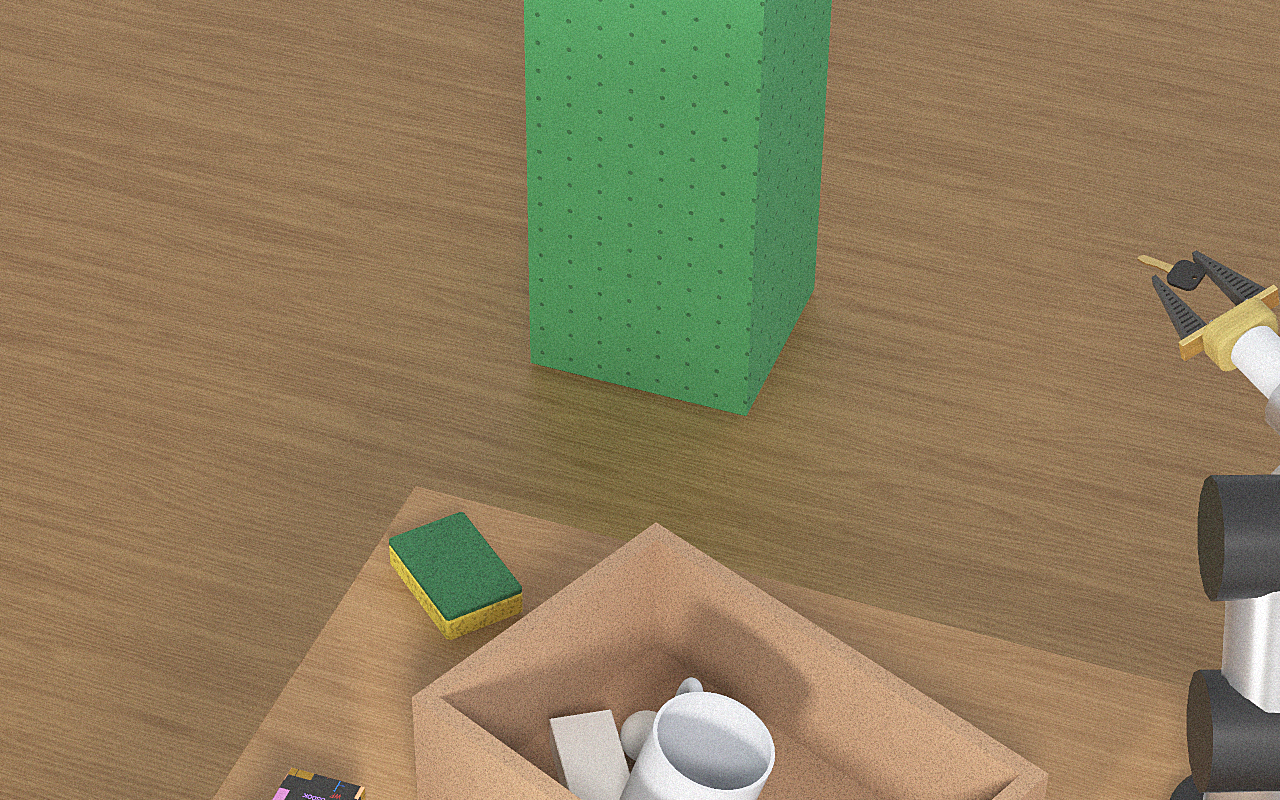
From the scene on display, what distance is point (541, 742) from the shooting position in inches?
88.86

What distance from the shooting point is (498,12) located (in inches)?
172.04

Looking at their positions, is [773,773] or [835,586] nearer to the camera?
[773,773]

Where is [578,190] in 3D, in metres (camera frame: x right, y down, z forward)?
(-0.074, -0.252, 3.535)

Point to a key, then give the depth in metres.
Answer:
(1178, 272), 2.397 metres

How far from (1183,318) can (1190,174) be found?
5.783 feet

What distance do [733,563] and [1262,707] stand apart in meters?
1.44

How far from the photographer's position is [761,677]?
2.25 metres

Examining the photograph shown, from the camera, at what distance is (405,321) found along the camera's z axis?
3806mm

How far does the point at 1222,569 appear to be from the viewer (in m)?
2.02

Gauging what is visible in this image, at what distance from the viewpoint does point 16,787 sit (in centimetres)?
318.3

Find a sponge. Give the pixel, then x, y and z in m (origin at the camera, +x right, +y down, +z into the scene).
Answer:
(455, 575), at (-0.148, 0.141, 2.361)

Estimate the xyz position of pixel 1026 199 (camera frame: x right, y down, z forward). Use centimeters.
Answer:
(53.0, -27.5, 402.4)

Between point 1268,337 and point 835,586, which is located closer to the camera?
point 1268,337

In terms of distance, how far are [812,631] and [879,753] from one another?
4.10 inches

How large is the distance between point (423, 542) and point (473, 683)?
25.6 cm

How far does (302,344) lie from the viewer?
3.77m

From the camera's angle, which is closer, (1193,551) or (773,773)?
(773,773)

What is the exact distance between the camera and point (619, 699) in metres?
2.29
